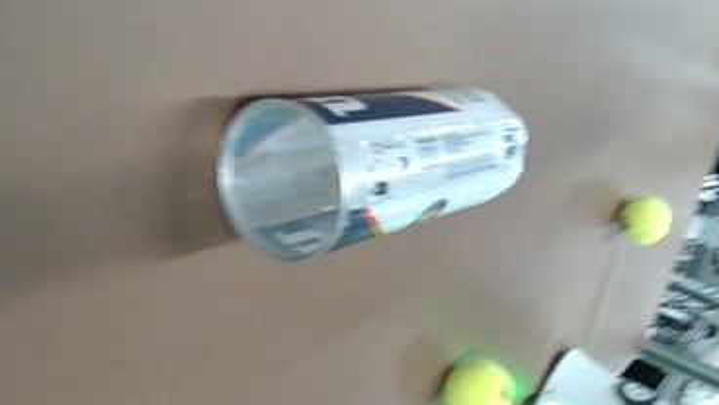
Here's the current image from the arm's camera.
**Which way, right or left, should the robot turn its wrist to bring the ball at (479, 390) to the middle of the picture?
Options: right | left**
right

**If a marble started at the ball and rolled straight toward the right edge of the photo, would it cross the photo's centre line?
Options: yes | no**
no

